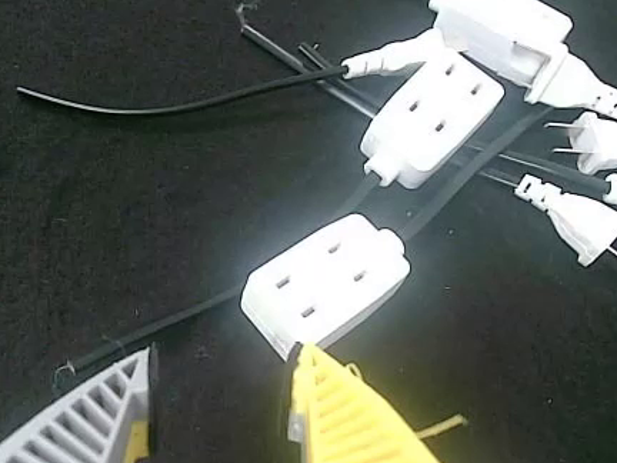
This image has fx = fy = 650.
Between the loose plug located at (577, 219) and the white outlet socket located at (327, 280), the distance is 10.4cm.
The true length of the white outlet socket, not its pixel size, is 5.6cm.
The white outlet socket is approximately 3.1cm in width.
